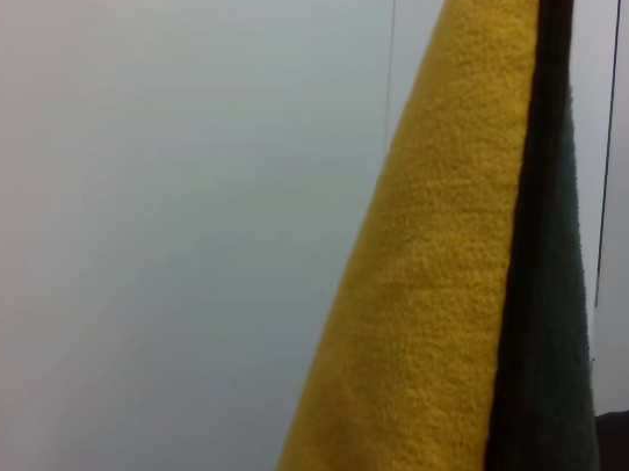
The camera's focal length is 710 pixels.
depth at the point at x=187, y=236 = 46.9 cm
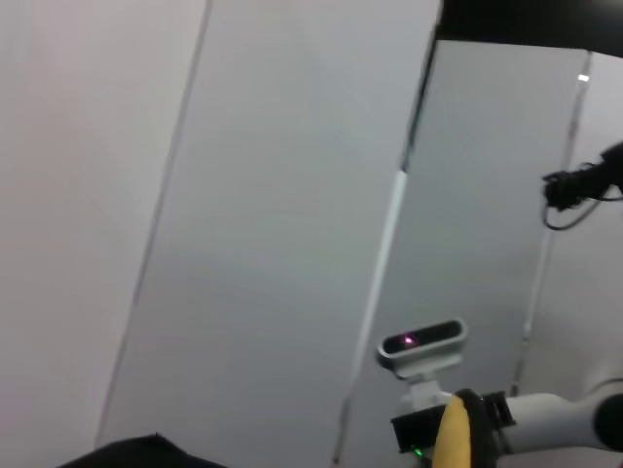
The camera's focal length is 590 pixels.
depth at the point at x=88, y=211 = 81.5 cm
